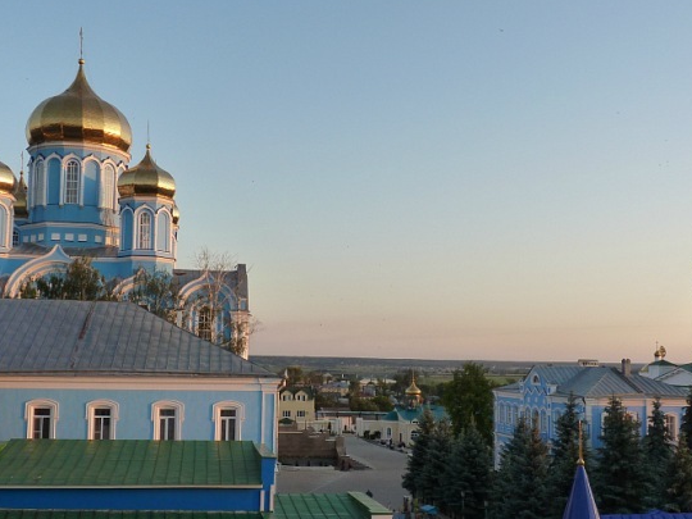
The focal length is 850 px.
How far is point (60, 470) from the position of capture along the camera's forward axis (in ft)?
56.3

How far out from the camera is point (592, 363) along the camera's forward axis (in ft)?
151

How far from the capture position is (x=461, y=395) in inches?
2222

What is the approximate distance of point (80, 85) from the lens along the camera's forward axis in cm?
5139

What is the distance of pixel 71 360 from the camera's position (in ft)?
70.5

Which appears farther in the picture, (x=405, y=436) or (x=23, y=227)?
(x=405, y=436)

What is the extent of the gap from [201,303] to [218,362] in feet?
68.6

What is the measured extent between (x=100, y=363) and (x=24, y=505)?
18.4 ft

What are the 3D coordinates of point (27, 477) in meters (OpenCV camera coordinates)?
(-6.37, 4.36, 16.68)

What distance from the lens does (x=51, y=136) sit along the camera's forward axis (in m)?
49.7

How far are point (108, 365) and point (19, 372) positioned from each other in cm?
214

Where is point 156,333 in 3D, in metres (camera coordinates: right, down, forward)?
(-5.18, 2.04, 23.05)

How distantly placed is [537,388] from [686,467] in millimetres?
18051

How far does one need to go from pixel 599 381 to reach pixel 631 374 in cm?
253

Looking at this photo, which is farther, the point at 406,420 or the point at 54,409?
the point at 406,420

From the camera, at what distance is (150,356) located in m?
22.0

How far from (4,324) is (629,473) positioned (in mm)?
18338

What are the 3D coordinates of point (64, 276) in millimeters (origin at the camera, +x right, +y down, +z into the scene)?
(-14602, 870, 43676)

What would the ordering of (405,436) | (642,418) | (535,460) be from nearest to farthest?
(535,460) < (642,418) < (405,436)

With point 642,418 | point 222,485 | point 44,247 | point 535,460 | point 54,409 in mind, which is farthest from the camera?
point 44,247

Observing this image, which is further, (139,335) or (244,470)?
(139,335)

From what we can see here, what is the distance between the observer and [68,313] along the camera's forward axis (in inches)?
922

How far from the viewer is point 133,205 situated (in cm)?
4870
